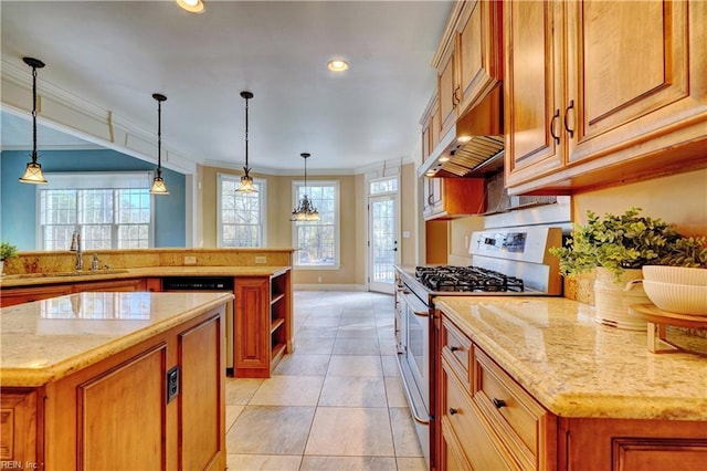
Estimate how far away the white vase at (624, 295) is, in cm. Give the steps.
Edges: (625, 269), (625, 330)
Real size ≈ 19.0 cm
Size in the image = 330 - 269 = 61 px
Focal length ≈ 320 px
Distance = focal length * real size / size in the image = 320 * 19.0 / 61 = 99.7 cm
